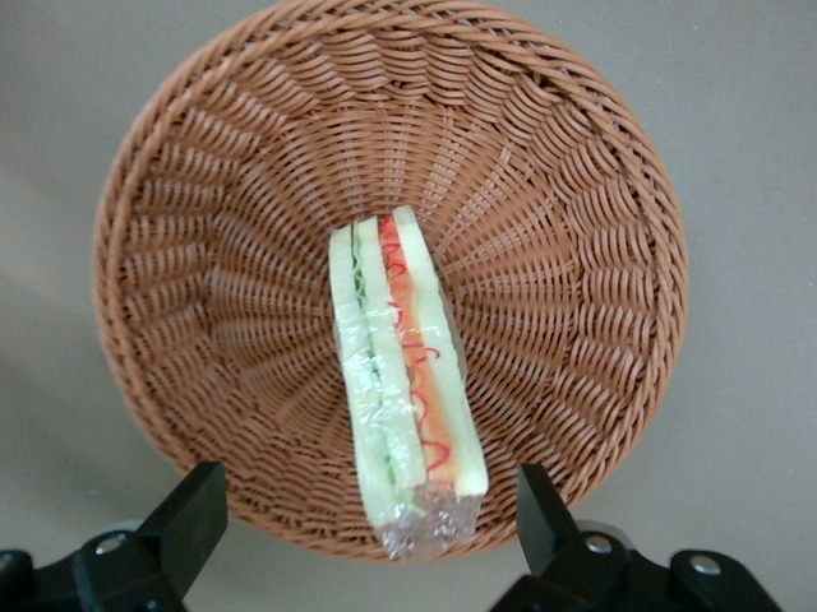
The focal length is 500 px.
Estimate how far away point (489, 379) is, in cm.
29.4
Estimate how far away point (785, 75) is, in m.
0.253
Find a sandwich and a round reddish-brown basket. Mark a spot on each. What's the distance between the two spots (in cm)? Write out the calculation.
Sandwich: at (401, 381), depth ≈ 20.6 cm
Round reddish-brown basket: at (230, 254), depth ≈ 28.3 cm
Difference in the image plane ≈ 11.7 cm
Depth difference = 28.3 - 20.6 = 7.7 cm
Straight-line distance = sqrt(difference in the image plane^2 + depth difference^2) = sqrt(11.7^2 + 7.7^2) = 14.0 cm
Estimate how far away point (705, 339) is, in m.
0.294
